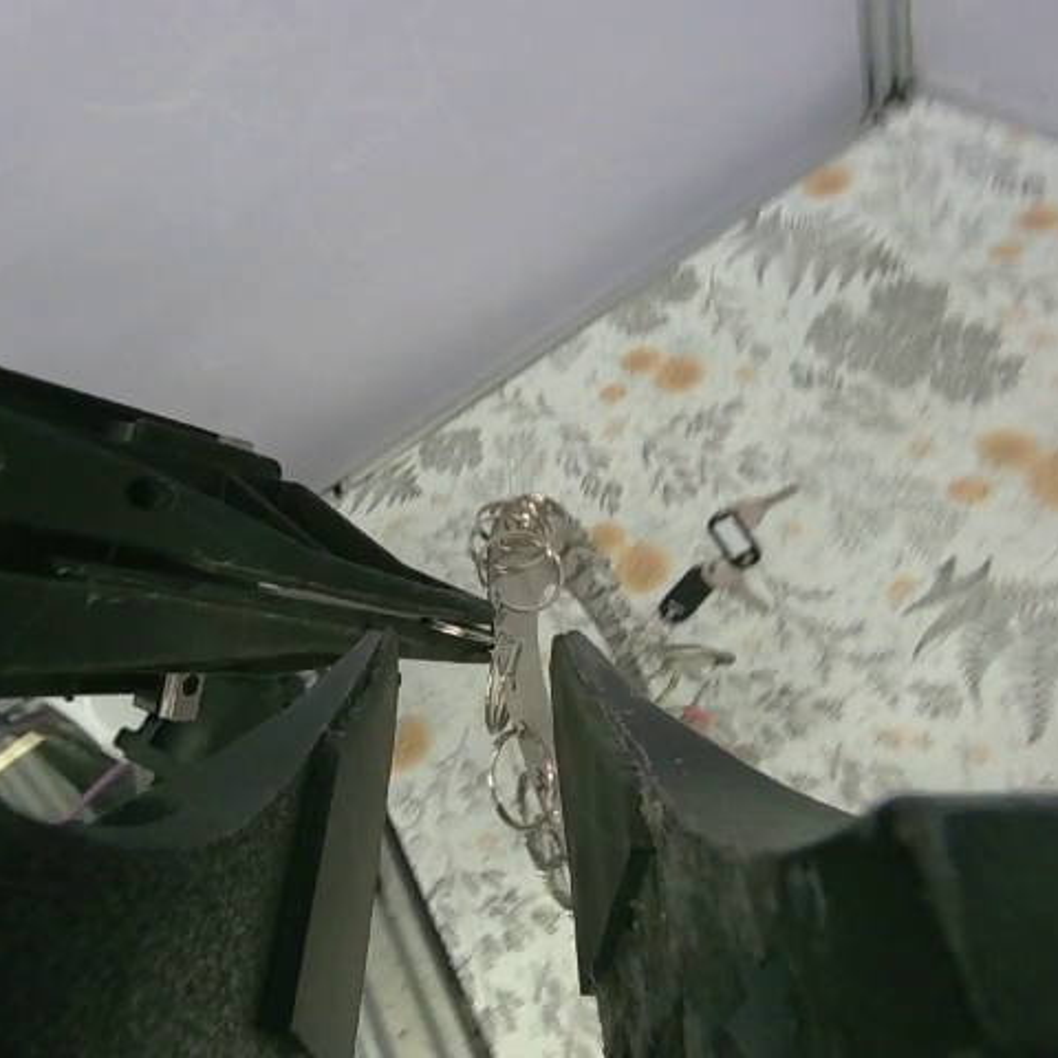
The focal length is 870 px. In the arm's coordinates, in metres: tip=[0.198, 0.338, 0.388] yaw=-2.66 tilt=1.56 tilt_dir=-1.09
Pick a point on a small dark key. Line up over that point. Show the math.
Small dark key: pixel (688, 594)
Spot straight below the gripper: (776, 1029)
Error right in the picture ≈ -0.003 m
Error up in the picture ≈ 0.254 m
Picture right, in the arm's axes = (cos(yaw), sin(yaw)) = (cos(-2.66), sin(-2.66)) = (-0.886, -0.463)
Picture up, in the arm's axes = (-sin(yaw), cos(yaw)) = (0.463, -0.886)
Move = error right * picture right + error up * picture up = -0.003 * (-0.886, -0.463) + 0.254 * (0.463, -0.886) = (0.120, -0.224) m
Target = tip + move = (0.198, 0.338) + (0.120, -0.224) = (0.318, 0.114) m
Length of the move = sqrt(0.120^2 + (-0.224)^2) = 0.254 m
Lined up before the move (within 0.02 m)? 0.254 >= 0.02, so no
